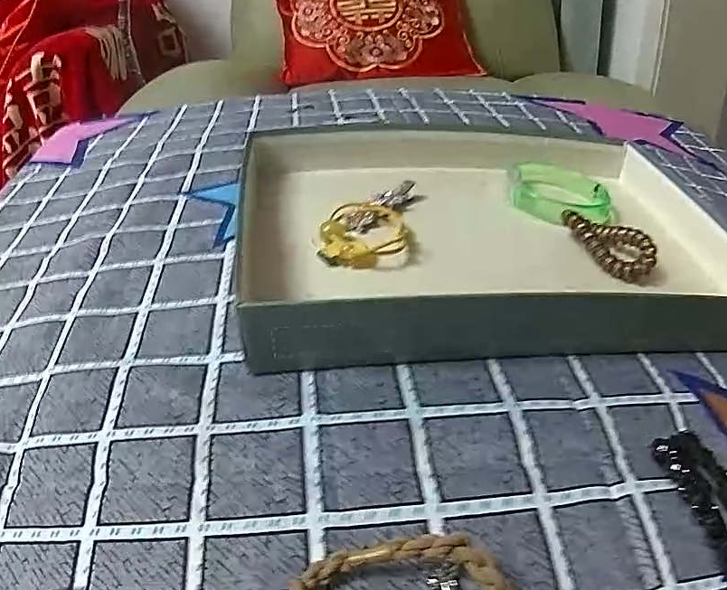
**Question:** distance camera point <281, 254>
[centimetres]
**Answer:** 29.3 centimetres

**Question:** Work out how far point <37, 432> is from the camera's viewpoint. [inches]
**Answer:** 7.6 inches

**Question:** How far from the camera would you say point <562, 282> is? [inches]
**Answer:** 11.1 inches

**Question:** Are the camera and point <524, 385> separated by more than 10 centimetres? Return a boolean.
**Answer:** true

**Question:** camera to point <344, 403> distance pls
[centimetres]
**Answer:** 21.0 centimetres

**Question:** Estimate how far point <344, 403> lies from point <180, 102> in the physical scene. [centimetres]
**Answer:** 74.1 centimetres

